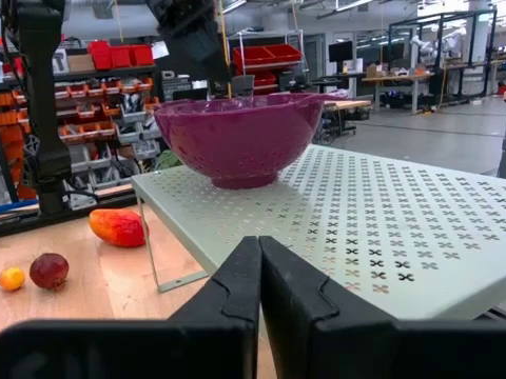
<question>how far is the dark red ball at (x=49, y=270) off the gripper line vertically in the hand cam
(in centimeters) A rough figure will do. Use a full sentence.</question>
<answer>The up/down move of the end effector in its own frame that lines it up with the dark red ball at (x=49, y=270) is 20 centimeters down.</answer>
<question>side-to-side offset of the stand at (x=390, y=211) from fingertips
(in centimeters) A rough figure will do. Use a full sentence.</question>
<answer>Laterally, the stand at (x=390, y=211) lies away from the gripper tips by 10 centimeters right.</answer>
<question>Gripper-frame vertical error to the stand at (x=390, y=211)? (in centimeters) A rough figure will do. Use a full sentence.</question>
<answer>For the arm to point straight at the stand at (x=390, y=211), its up/down shift in the gripper's own frame is 3 centimeters down.</answer>
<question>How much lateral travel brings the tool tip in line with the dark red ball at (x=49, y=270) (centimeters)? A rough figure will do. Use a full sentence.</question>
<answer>The off-center distance of the dark red ball at (x=49, y=270) from the gripper centerline is 24 centimeters left.</answer>
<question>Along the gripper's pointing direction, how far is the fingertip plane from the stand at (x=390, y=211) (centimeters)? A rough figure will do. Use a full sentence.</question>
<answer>Along the tool axis, the stand at (x=390, y=211) sits beyond the tool tip by 11 centimeters.</answer>
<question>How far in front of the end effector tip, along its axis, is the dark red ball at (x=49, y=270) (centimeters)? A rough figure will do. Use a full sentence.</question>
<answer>Looking down the gripper's axis, the fingertips are behind the dark red ball at (x=49, y=270) by 29 centimeters.</answer>
